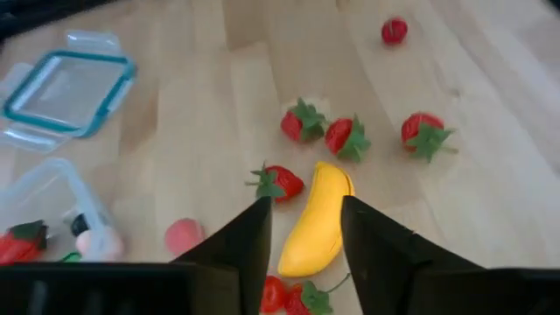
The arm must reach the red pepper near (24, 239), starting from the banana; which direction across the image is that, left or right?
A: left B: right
A
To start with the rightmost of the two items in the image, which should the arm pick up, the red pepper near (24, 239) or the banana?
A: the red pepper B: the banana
B
